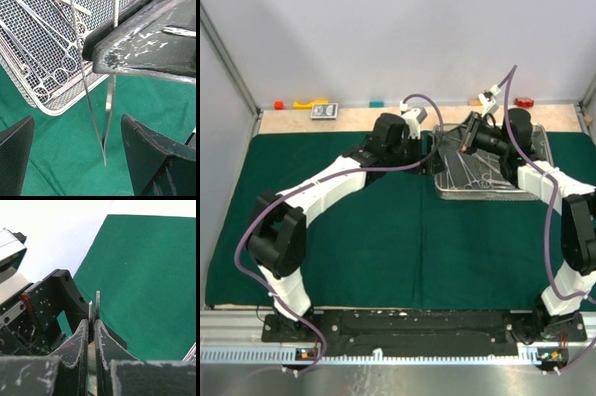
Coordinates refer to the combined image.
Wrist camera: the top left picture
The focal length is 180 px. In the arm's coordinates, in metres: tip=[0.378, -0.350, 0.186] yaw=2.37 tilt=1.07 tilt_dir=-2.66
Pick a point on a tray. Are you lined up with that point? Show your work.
Tray: at (35, 101)
Going straight down, the gripper lands at: (27, 118)
Offset right in the picture ~ -0.008 m (measured in the arm's xy plane; from this camera angle, the point appears right of the landing spot)
Offset up in the picture ~ 0.020 m
Picture right, in the arm's axes = (cos(yaw), sin(yaw)) = (cos(2.37), sin(2.37)) = (-0.717, 0.697)
Picture up, in the arm's axes = (-sin(yaw), cos(yaw)) = (-0.697, -0.717)
Move = offset right * picture right + offset up * picture up = -0.008 * (-0.717, 0.697) + 0.020 * (-0.697, -0.717) = (-0.008, -0.020) m
New position = tip + move = (0.378, -0.350) + (-0.008, -0.020) = (0.370, -0.370) m
Length of the move = sqrt((-0.008)**2 + (-0.020)**2) = 0.022 m
Lined up (within 0.02 m)? 0.022 >= 0.02, so no
